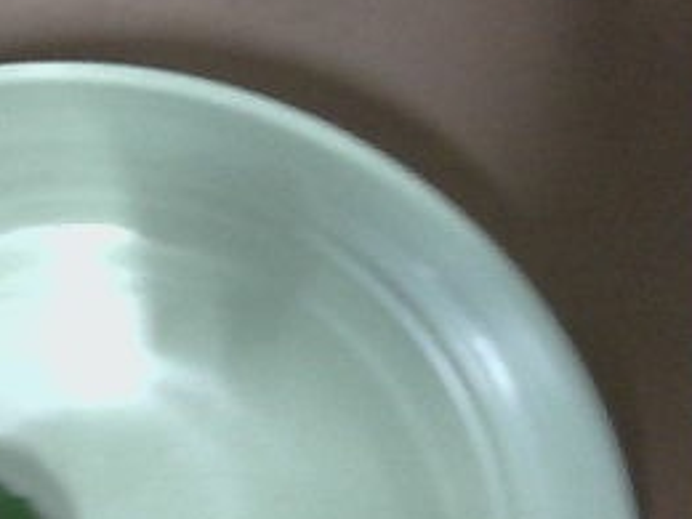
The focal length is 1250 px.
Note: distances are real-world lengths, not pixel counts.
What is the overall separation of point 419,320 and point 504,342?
15 mm

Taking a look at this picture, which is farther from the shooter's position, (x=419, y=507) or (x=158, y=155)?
(x=419, y=507)

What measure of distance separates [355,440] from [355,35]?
0.237 feet

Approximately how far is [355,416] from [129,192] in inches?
2.23

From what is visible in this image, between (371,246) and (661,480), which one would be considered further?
(661,480)

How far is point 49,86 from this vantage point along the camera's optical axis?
0.646 ft

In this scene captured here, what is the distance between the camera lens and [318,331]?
22.0 centimetres

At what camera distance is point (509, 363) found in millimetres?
213

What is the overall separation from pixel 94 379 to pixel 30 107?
0.171 ft

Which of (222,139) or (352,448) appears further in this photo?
(352,448)

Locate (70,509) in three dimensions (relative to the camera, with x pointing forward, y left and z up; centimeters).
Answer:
(23.0, 5.1, -4.6)

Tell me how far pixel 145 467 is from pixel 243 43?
0.258 ft

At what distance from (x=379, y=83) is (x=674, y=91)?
52 mm

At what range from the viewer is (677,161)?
22.1 centimetres

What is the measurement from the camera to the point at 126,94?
0.198 meters

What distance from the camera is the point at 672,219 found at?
22.3cm

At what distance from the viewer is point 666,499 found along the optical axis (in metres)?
0.235

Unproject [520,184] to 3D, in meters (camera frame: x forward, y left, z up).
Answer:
(0.222, -0.031, 0.013)

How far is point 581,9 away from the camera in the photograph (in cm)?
21.5

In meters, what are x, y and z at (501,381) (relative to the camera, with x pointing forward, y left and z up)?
(0.215, -0.027, -0.021)

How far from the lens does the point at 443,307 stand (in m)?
0.212
